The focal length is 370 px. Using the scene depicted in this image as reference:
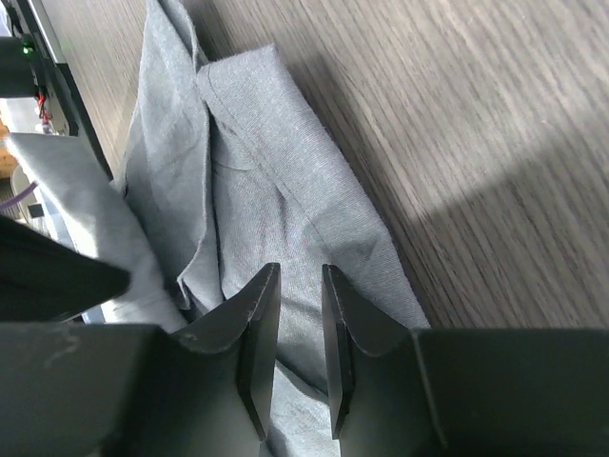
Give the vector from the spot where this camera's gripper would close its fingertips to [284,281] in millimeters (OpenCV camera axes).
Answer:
(-7, 6, 18)

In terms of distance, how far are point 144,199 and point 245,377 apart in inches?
7.86

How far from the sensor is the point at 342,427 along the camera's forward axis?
0.075m

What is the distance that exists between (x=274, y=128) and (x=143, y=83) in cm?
11.9

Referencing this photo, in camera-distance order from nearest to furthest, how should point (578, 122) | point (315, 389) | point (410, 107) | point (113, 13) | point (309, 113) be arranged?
point (578, 122) → point (410, 107) → point (309, 113) → point (315, 389) → point (113, 13)

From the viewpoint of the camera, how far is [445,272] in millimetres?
112

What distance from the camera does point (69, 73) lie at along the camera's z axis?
0.377m

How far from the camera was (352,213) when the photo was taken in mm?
125

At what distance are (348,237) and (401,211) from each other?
2.1cm

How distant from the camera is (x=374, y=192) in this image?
0.410 ft

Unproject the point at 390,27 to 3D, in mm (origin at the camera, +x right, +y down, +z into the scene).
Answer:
(24, -56, 104)

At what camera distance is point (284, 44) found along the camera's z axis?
13.6 centimetres

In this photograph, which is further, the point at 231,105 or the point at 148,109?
the point at 148,109

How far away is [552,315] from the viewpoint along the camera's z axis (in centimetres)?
9.3

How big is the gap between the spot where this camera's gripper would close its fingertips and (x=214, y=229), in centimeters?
6.6

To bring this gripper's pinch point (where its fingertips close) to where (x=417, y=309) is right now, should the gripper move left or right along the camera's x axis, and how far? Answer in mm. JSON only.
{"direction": "right", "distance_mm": 38}

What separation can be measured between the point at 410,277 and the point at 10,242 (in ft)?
0.569

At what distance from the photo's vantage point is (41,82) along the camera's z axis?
40.6 centimetres

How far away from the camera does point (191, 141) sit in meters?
0.192

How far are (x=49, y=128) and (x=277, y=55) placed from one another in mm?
466

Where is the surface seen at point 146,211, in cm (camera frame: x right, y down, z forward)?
(-10.3, -1.1, 24.0)

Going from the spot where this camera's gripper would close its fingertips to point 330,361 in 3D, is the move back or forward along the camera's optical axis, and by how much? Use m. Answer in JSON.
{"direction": "back", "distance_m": 0.046}

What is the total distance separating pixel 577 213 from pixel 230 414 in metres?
0.084

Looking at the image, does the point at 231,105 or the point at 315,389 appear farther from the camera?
the point at 315,389

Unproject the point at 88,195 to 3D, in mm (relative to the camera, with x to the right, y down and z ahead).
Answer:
(-119, -18, 203)

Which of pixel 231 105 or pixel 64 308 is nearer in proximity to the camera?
pixel 231 105

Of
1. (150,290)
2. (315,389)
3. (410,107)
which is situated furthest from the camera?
(150,290)
